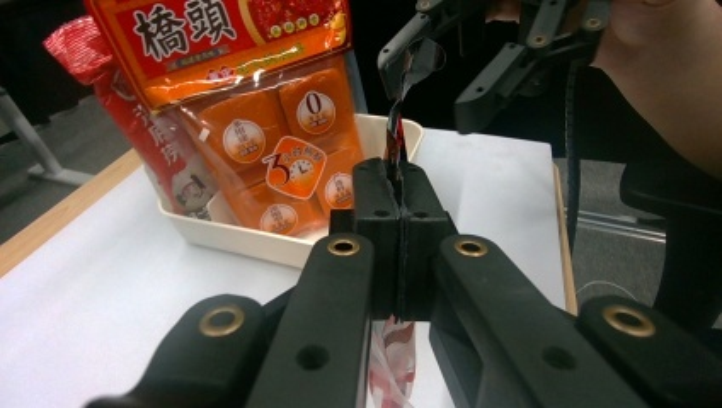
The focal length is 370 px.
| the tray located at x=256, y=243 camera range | 32.5 centimeters |
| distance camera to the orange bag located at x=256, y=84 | 30.0 centimeters |
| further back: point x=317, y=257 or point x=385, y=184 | Point x=385, y=184 |
